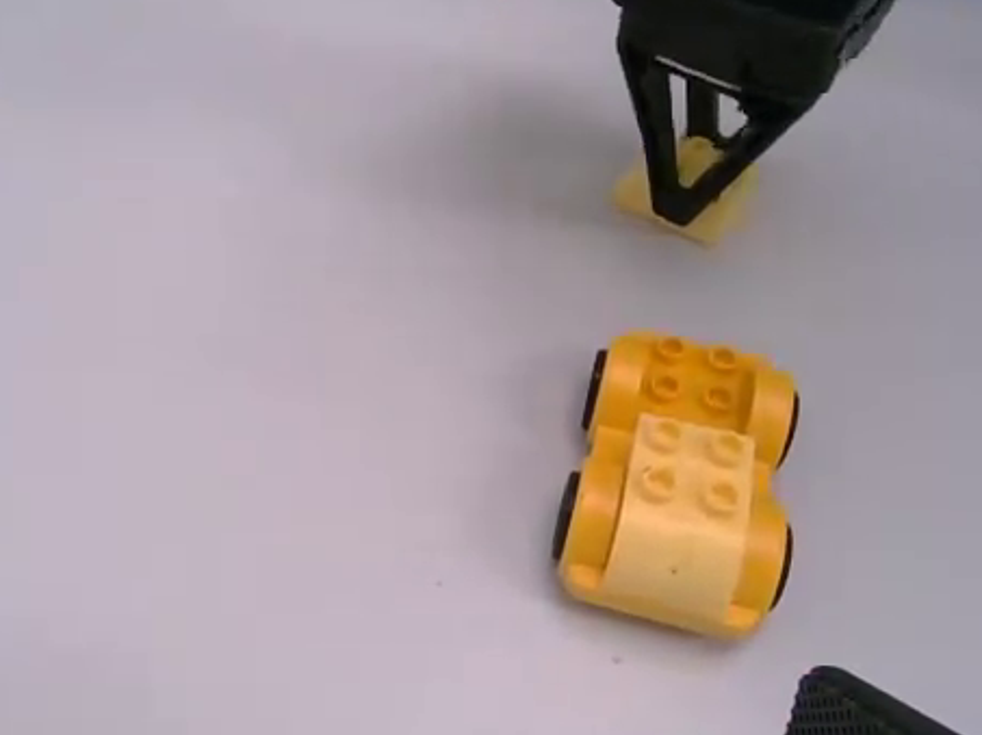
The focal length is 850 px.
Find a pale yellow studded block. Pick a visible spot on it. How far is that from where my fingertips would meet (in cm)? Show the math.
Where the fingertips would meet: pixel (382, 720), depth: about 9.5 cm
Pale yellow studded block: pixel (679, 504), depth: about 21.9 cm
Ahead = object depth - fingertip depth = 21.9 - 9.5 = 12.4 cm
Right of the fingertips: about 7.8 cm
Down from the fingertips: about -1.1 cm
Straight-line distance = sqrt(ahead^2 + right^2 + down^2) = sqrt(12.4^2 + 7.8^2 + (-1.1)^2) = 14.7 cm
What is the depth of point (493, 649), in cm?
24.1
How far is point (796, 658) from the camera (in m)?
0.23
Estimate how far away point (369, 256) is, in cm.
33.3
